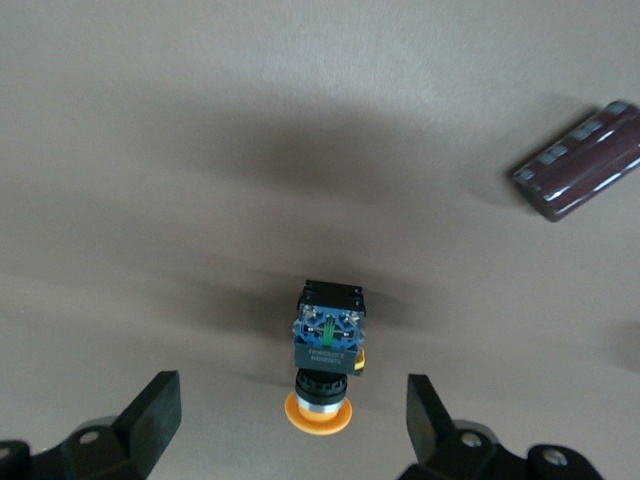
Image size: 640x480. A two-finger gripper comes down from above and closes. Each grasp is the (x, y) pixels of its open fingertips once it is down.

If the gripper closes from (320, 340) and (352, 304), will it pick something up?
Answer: No

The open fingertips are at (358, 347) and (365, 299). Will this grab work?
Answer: No

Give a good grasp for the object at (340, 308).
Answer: [[278, 317], [379, 324]]

